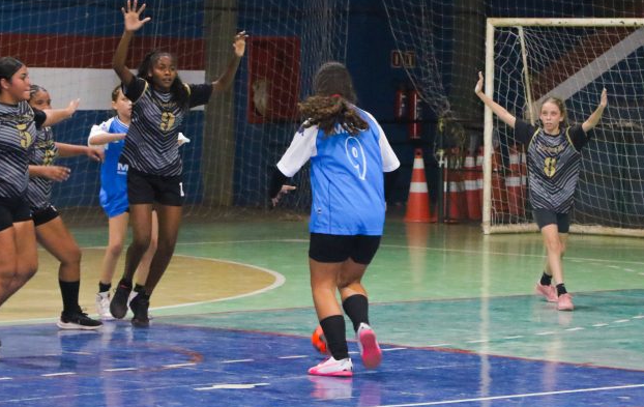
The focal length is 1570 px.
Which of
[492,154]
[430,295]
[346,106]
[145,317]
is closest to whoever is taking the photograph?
[346,106]

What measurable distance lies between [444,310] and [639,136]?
1176cm

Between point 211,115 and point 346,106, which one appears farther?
point 211,115

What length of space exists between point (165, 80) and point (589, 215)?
1278 centimetres

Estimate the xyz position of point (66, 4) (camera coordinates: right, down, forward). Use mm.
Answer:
(-3908, -3044, 24072)

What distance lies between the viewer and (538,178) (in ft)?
44.8

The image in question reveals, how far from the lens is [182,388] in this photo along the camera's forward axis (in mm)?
8977

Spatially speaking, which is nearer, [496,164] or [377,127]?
[377,127]

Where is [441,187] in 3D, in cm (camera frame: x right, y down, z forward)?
(178, -23, 2337)

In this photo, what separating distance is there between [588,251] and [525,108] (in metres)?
3.68

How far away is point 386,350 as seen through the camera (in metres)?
10.6

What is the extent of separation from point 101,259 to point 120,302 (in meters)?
5.34

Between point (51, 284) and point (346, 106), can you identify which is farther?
point (51, 284)

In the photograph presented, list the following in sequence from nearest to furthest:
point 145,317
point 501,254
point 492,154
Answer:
point 145,317
point 501,254
point 492,154

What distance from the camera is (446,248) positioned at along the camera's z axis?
19.0m

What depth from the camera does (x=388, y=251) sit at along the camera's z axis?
60.8 ft

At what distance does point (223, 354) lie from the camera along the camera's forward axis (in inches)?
408

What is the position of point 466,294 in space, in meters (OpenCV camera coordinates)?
(1.31, 0.83, 14.26)

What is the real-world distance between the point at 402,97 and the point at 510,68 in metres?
2.20

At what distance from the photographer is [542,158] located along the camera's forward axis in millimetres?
13551

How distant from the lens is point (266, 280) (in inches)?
605

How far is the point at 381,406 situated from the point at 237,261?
8.85 meters

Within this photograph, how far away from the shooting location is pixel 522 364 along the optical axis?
10033 millimetres
